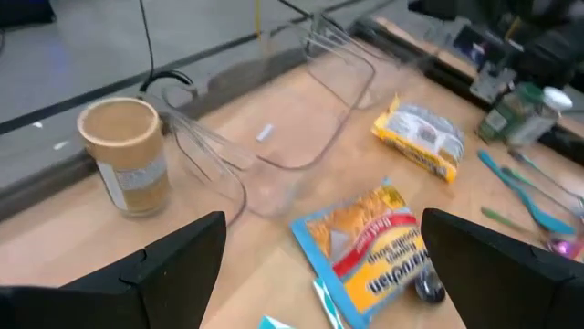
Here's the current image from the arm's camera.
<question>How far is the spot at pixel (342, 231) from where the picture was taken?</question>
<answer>It's about 31.7 cm away.</answer>
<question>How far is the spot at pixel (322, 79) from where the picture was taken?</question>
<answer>It's about 55.0 cm away.</answer>
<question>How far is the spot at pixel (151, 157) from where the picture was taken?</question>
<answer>It's about 26.5 cm away.</answer>
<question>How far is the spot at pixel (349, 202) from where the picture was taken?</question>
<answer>It's about 34.5 cm away.</answer>
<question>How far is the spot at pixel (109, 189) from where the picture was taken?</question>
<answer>It's about 27.8 cm away.</answer>
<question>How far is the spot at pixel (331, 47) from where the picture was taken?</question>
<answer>It's about 62.8 cm away.</answer>
